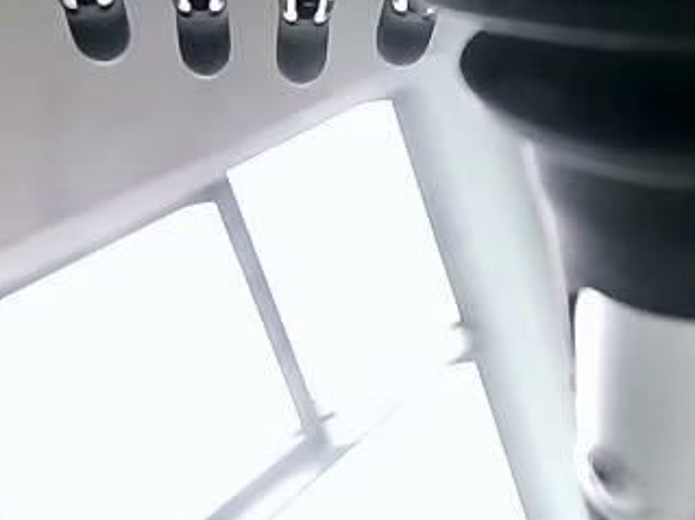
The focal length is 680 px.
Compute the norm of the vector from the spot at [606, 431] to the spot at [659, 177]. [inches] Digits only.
3.6

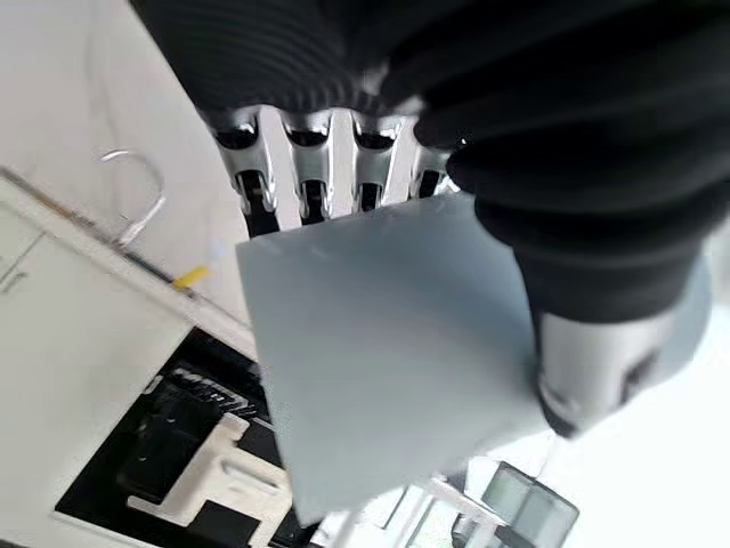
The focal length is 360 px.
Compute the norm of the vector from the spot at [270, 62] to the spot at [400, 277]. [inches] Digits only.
2.3

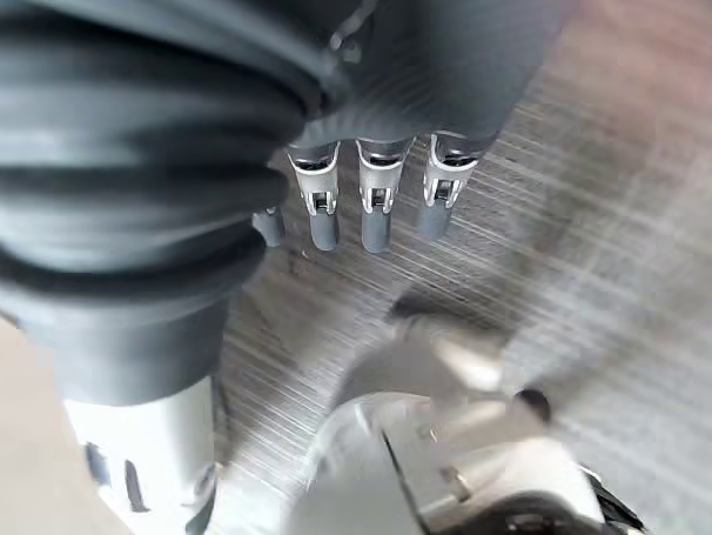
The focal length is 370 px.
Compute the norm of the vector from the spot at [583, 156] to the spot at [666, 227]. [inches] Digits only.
5.9

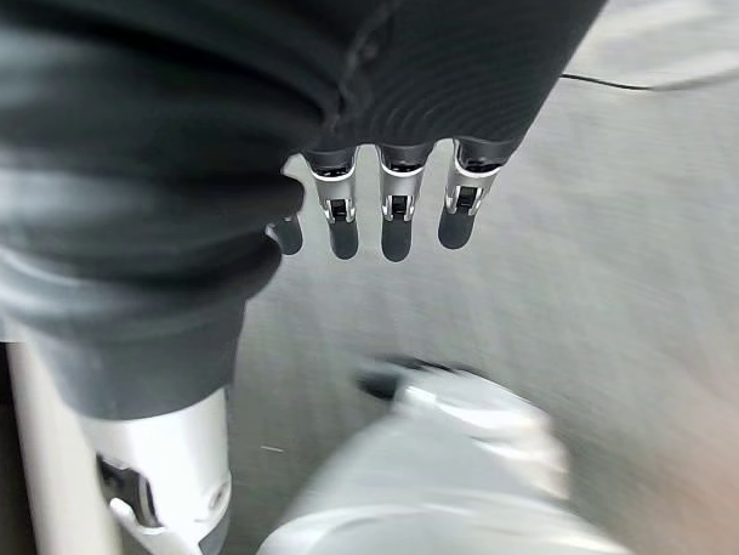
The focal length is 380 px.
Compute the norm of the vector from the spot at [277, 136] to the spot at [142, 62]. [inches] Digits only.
0.9

